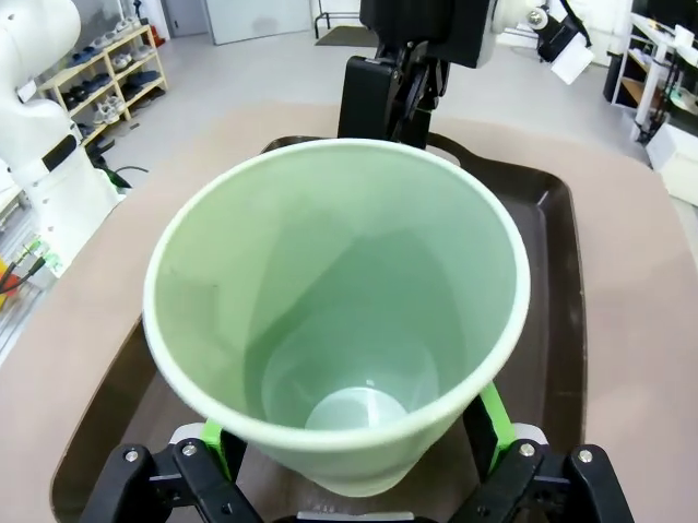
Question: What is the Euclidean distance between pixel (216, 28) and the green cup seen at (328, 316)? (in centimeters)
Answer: Just about 418.7 cm.

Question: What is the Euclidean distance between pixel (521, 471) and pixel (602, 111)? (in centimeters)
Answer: Just about 286.0 cm.

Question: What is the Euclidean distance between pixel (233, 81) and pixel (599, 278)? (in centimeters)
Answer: Just about 299.1 cm.

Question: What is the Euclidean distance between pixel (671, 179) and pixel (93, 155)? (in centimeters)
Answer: Just about 339.5 cm.

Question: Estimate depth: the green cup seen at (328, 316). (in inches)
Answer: Its depth is about 6.0 in.

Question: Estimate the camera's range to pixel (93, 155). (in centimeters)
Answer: It's about 217.9 cm away.

